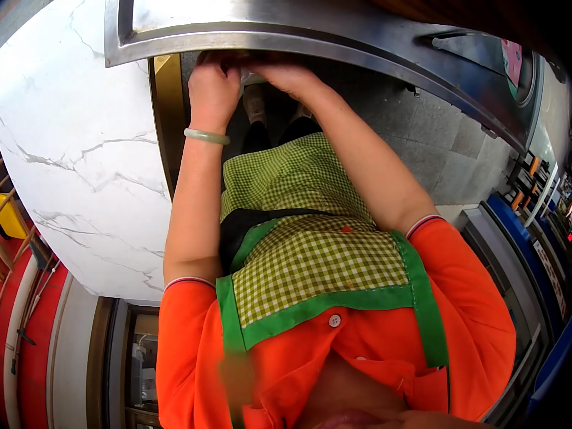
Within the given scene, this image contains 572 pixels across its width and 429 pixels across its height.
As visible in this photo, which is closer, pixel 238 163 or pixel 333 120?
pixel 333 120

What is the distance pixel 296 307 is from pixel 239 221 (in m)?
0.240

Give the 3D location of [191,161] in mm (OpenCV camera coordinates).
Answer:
(-129, -75, 279)

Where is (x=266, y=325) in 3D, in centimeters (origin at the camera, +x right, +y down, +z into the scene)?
(-1.5, 10.0, 18.1)

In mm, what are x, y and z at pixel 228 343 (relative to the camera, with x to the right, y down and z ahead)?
(-52, 124, 180)

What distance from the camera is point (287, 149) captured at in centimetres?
60.5

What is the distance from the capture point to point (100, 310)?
2.315ft

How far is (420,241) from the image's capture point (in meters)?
0.229

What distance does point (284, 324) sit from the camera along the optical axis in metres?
0.175

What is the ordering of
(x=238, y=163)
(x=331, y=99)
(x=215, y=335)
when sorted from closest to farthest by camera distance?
(x=215, y=335), (x=331, y=99), (x=238, y=163)

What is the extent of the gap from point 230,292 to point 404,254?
0.193 meters

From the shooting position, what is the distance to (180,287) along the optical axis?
257 millimetres

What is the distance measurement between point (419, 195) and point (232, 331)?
0.288 meters

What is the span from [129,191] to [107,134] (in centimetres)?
15.3

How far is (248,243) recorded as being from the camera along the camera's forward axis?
1.215ft

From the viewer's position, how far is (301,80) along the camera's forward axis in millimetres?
260

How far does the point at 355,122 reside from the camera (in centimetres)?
27.3

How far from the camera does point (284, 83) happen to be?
266 mm

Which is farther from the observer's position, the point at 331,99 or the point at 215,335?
the point at 331,99

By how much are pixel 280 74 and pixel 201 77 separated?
0.107 m

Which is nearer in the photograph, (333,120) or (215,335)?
(215,335)

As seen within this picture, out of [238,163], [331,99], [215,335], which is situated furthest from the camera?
[238,163]

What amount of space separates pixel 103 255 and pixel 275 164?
63.7 cm
